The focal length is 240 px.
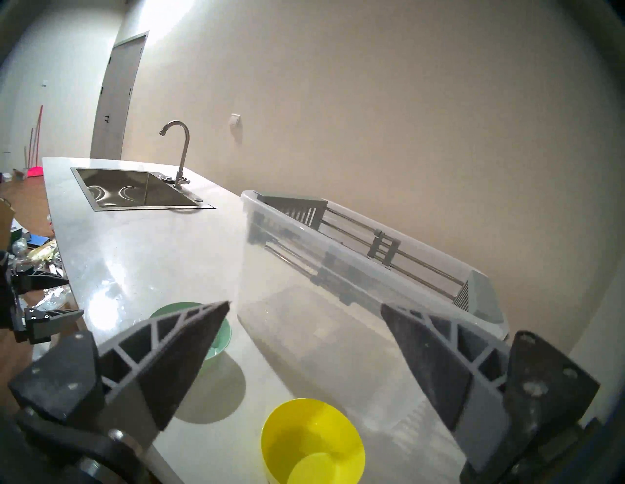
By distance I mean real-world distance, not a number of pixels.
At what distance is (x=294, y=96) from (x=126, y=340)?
149.9 cm

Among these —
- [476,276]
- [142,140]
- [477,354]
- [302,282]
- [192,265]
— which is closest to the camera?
[477,354]

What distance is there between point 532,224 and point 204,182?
1607 mm

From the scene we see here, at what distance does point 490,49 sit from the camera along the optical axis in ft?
2.593

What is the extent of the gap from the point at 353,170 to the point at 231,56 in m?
1.254

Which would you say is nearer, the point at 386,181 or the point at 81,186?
the point at 81,186

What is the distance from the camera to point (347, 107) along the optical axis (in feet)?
3.808

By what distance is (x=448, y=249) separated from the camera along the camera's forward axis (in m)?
1.021

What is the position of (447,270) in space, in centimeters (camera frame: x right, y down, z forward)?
(26.8, 6.1, 44.0)

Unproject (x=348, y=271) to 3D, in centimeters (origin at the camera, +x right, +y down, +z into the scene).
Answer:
(4.7, 3.9, 28.4)

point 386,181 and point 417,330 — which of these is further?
point 386,181

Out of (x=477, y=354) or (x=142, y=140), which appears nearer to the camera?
(x=477, y=354)

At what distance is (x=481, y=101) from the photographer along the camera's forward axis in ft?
2.837

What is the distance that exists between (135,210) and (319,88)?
107.8 cm

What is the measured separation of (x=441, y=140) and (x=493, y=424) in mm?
1172

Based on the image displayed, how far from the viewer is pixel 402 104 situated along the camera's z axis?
3.379 feet

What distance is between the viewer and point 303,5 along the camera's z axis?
118.2 cm

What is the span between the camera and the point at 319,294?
1.053 feet

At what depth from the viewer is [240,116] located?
152.1 centimetres

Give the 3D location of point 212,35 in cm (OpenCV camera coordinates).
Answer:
(-75.4, -159.0, 158.5)

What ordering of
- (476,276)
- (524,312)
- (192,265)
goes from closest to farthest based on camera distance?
1. (476,276)
2. (192,265)
3. (524,312)

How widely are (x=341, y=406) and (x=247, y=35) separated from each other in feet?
6.624

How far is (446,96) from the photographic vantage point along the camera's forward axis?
932 mm
